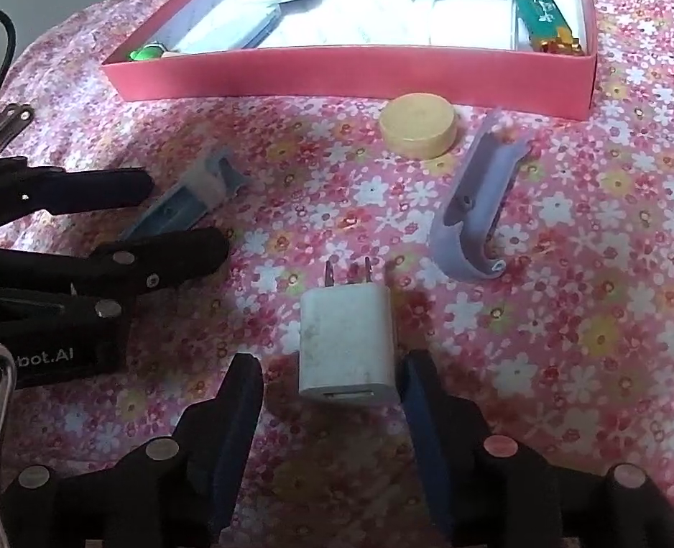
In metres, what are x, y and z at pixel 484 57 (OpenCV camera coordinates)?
(0.057, -0.082, 0.148)

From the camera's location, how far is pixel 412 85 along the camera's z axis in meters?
0.176

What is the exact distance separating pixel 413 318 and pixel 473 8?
0.635 feet

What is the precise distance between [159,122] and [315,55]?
108 millimetres

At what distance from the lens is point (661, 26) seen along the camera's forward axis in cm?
16.5

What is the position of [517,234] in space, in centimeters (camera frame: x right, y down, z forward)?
(6.0, -1.3, 13.9)

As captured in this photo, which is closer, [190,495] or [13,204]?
[190,495]

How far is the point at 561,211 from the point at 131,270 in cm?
14.3

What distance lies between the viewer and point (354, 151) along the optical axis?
176 mm

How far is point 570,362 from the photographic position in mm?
113

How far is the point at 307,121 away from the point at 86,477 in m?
0.168

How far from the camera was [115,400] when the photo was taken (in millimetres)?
144

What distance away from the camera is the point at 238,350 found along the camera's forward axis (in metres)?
0.144

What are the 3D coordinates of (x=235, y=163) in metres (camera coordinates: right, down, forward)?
(-0.046, -0.049, 0.190)

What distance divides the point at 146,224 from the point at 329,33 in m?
0.155

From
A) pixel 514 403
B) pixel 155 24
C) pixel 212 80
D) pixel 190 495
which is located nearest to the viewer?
pixel 190 495

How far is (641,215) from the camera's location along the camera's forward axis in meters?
0.127

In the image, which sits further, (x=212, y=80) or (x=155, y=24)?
(x=155, y=24)

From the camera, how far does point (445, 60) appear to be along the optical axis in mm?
157

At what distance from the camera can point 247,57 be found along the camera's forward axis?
191mm

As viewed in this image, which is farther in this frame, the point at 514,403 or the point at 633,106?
the point at 633,106

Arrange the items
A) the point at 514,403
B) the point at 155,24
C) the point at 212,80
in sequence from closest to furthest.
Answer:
the point at 514,403 < the point at 212,80 < the point at 155,24
